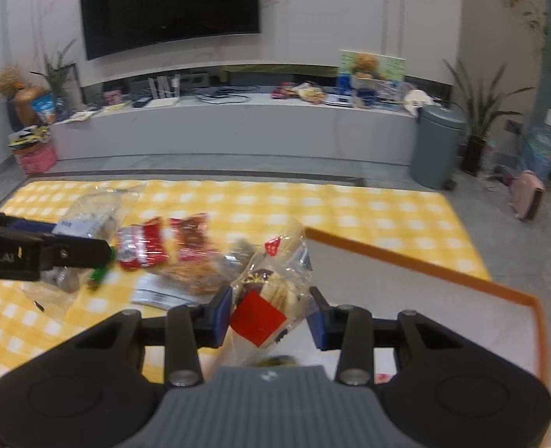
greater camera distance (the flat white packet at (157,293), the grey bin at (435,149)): the grey bin
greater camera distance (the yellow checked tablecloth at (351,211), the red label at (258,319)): the yellow checked tablecloth
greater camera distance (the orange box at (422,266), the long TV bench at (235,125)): the long TV bench
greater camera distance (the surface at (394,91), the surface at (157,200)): the surface at (394,91)
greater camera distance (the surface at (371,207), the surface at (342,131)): the surface at (342,131)
